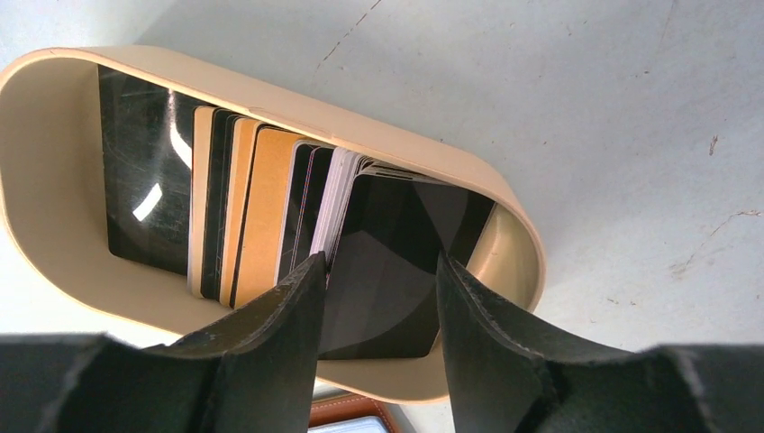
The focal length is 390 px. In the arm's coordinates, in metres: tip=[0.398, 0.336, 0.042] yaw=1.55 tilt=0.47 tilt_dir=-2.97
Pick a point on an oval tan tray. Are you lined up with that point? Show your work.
Oval tan tray: pixel (51, 155)
Spot straight below the gripper: (381, 260)
Error right in the picture ≈ -0.120 m
Error up in the picture ≈ 0.040 m
Picture right, in the arm's axes = (cos(yaw), sin(yaw)) = (cos(1.55), sin(1.55)) = (0.021, 1.000)
Picture up, in the arm's axes = (-sin(yaw), cos(yaw)) = (-1.000, 0.021)
Move = error right × picture right + error up × picture up = -0.120 × (0.021, 1.000) + 0.040 × (-1.000, 0.021) = (-0.043, -0.119) m
Target = tip + move = (0.398, 0.336) + (-0.043, -0.119) = (0.355, 0.217) m
Length of the move = √((-0.043)² + (-0.119)²) = 0.127 m
Lined up (within 0.02 m)? 0.127 ≥ 0.02, so no
